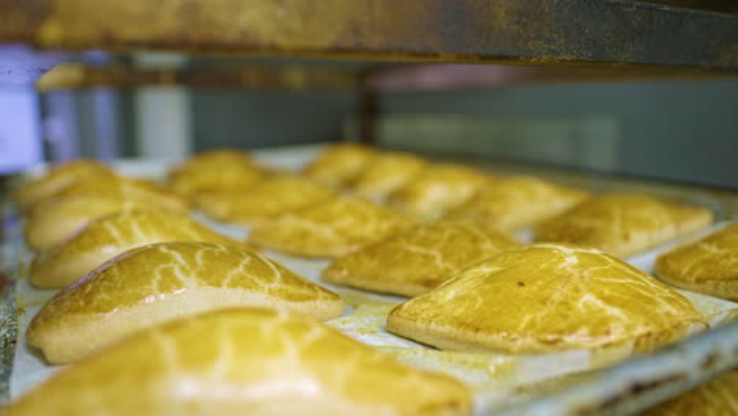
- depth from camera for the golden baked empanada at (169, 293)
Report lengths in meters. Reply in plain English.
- The distance from the camera to the golden baked empanada at (169, 293) is 0.421 m.
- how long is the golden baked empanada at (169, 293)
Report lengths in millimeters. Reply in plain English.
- The longest measurement of the golden baked empanada at (169, 293) is around 130 mm.
